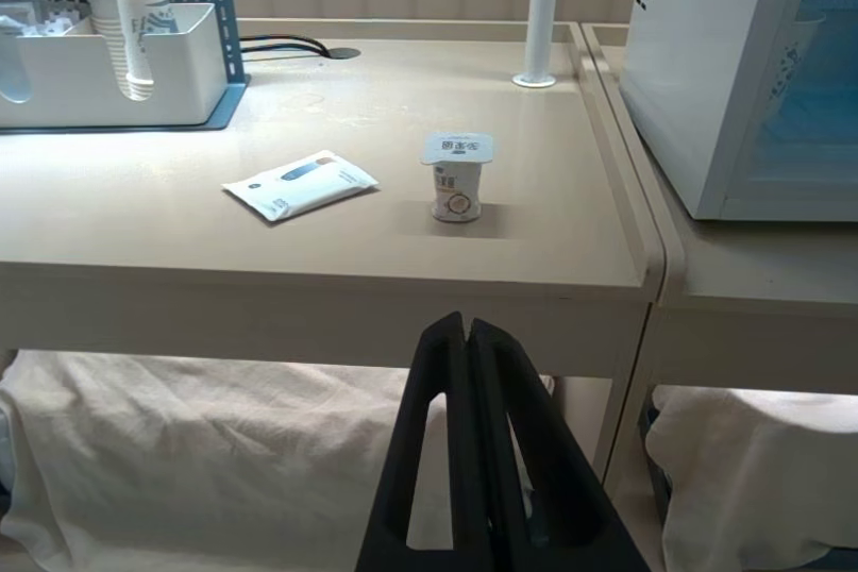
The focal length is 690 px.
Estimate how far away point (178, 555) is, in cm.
93.5
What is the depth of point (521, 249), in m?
0.595
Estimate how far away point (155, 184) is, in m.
0.701
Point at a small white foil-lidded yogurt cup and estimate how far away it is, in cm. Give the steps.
Location: (455, 152)
Edges: (457, 133), (457, 221)
Apparent size = 221 - 133 = 88 px
Real size ≈ 7.8 cm
Distance from the camera = focal length · real size / apparent size = 690 · 7.8 / 88 = 61.2 cm
